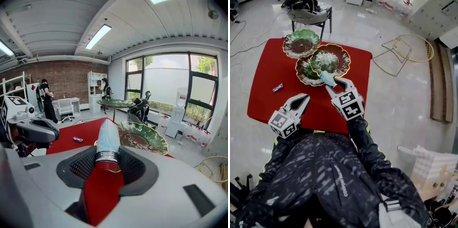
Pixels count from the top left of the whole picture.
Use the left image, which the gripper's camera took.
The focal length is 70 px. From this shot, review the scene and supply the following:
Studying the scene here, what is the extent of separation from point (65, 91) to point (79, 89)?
0.689 meters

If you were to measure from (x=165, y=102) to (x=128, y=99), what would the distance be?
5.891 ft

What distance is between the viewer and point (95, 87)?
3.322m

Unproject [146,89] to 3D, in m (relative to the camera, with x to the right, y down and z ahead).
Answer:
(1.340, -0.978, 2.535)

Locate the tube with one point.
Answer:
(106, 138)

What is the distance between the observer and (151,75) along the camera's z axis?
2.240 m

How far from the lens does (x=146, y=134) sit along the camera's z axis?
25.0 centimetres

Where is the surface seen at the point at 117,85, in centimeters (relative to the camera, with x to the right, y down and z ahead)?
(20.4, -143.3, 326.8)

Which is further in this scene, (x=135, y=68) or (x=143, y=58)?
(x=135, y=68)

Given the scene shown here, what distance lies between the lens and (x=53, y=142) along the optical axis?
1.130 ft

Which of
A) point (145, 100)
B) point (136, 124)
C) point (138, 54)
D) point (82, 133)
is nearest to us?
point (136, 124)

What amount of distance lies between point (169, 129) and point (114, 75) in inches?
132.29

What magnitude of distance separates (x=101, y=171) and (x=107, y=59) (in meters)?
4.364

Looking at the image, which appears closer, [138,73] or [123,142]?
[123,142]

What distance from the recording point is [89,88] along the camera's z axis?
2.974 metres

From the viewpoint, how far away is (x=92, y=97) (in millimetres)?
2896

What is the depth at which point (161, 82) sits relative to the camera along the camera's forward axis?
205.6 centimetres

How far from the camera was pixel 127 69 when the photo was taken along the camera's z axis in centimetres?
292.4
